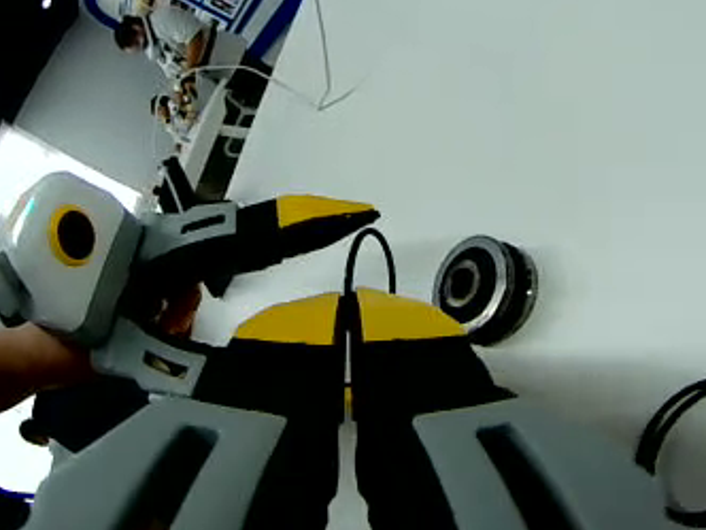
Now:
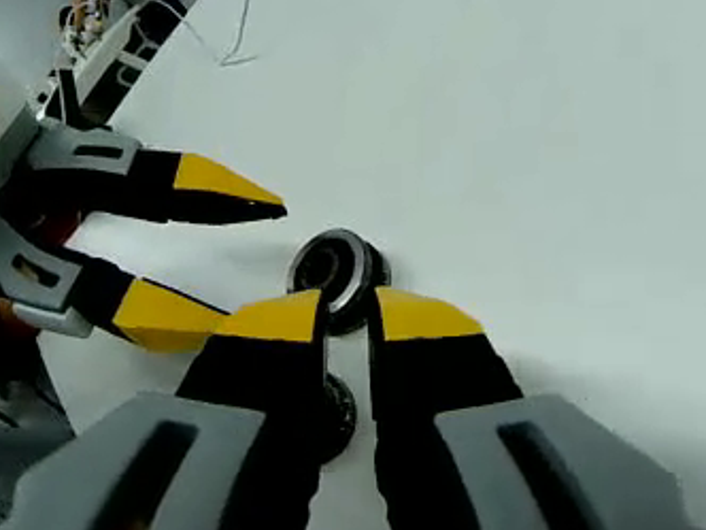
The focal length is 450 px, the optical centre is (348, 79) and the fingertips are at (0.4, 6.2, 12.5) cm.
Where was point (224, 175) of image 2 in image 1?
[320, 202]
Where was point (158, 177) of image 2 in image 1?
[263, 225]
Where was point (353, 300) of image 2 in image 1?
[499, 310]
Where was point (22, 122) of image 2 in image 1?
[126, 228]
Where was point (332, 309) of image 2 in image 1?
[476, 325]
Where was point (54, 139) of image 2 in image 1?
[159, 231]
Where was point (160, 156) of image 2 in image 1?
[259, 207]
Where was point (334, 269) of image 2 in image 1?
[476, 282]
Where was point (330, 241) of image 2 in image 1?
[468, 252]
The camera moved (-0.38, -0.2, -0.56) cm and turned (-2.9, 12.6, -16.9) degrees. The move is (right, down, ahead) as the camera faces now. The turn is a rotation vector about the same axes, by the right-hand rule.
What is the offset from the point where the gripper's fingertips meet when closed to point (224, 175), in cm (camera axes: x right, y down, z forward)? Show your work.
Match in image 1: (320, 202)
Lens distortion: too large to triangulate
Depth by eye ≈ 17.7 cm
Right of the camera ≈ -5.1 cm
Down from the camera ≈ 3.9 cm
From the fingertips = (right, down, depth) - fingertips = (-5.1, 3.9, 17.7) - (0.4, 6.2, 12.5) = (-5.5, -2.3, 5.2) cm
If I closed now, would that point be between the fingertips? no
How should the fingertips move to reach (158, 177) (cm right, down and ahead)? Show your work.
Match in image 1: (263, 225)
Lens distortion: too large to triangulate
Depth by eye ≈ 17.2 cm
Right of the camera ≈ -7.9 cm
Down from the camera ≈ 4.1 cm
From the fingertips = (right, down, depth) - fingertips = (-7.9, 4.1, 17.2) - (0.4, 6.2, 12.5) = (-8.3, -2.1, 4.7) cm
If I closed now, would that point be between the fingertips? no
